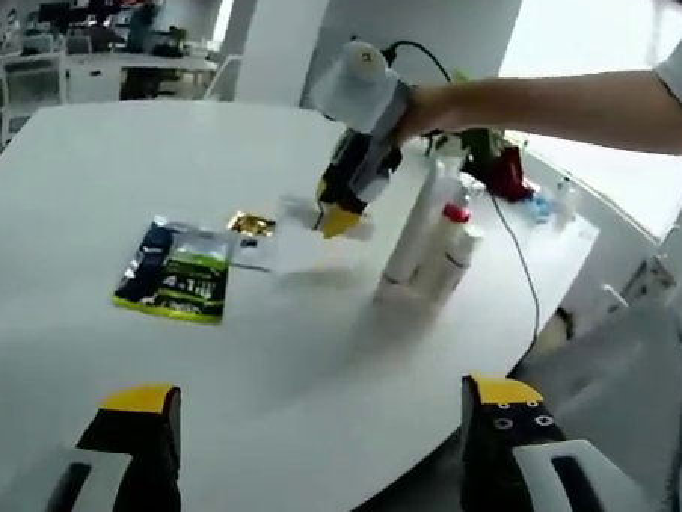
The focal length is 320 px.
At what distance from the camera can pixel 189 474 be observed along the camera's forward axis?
169mm

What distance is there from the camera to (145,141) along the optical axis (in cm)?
57.8

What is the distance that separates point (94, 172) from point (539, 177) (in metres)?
2.589

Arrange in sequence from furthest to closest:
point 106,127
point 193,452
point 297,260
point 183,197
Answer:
point 106,127
point 183,197
point 297,260
point 193,452

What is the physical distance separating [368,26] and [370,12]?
173 millimetres

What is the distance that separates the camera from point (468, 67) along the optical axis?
222.4 centimetres

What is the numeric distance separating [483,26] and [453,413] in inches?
114.53

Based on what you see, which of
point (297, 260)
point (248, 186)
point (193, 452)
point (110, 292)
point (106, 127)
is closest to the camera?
point (193, 452)

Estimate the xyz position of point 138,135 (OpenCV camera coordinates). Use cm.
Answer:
(-46.9, -27.6, 59.3)

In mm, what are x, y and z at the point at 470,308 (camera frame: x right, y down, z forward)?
(188, 78, 434)

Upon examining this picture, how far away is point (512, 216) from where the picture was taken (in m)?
0.884

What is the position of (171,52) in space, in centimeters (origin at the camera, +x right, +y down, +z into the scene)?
(-154.4, -186.8, 219.2)

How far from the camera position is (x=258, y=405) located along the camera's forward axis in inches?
9.30

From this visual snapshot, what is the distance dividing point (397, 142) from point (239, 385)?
0.850 feet

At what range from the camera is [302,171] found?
2.155 feet

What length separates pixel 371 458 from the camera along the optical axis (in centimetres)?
22.4

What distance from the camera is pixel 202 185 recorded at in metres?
0.493

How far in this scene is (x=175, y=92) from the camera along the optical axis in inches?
109.25

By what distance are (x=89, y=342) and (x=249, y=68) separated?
2.904 meters

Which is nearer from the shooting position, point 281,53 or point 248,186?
point 248,186

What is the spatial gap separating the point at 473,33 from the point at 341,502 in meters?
3.023

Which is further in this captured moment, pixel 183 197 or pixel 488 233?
pixel 488 233
